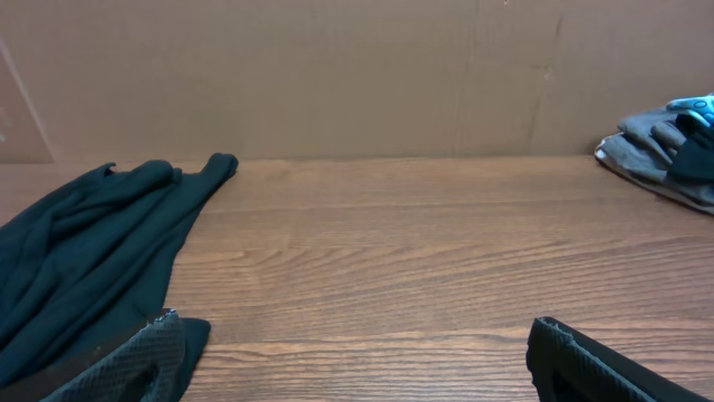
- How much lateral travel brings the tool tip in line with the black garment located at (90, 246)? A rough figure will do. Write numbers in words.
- Left by twenty-eight centimetres.
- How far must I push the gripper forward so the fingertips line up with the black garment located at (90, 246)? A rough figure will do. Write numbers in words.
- Twenty-five centimetres.
